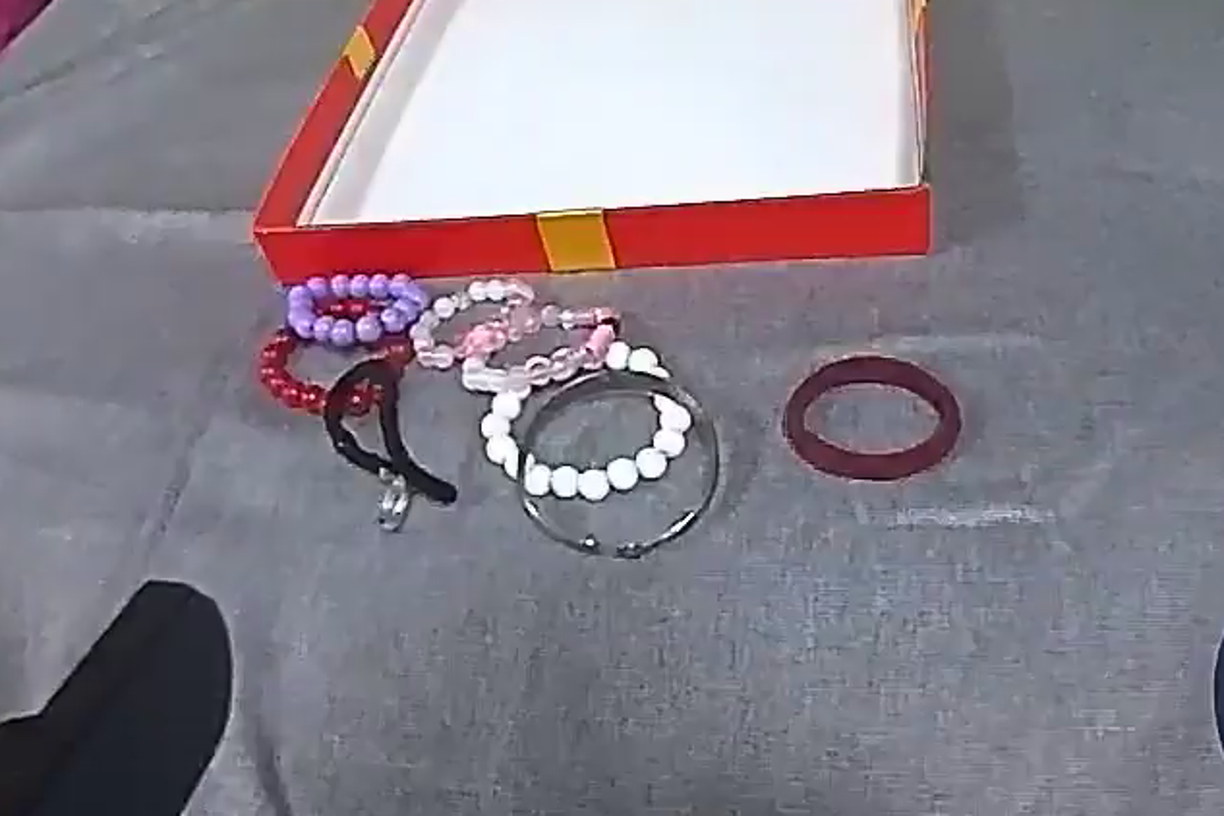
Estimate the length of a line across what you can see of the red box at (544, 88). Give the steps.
Physical size ≈ 27.9 cm
Endpoints: (311, 103), (927, 65)
Apparent size = √((927 - 311)² + (103 - 65)²) = 617 px
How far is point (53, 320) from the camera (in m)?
0.458
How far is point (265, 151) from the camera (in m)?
0.537
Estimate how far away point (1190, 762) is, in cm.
27.1
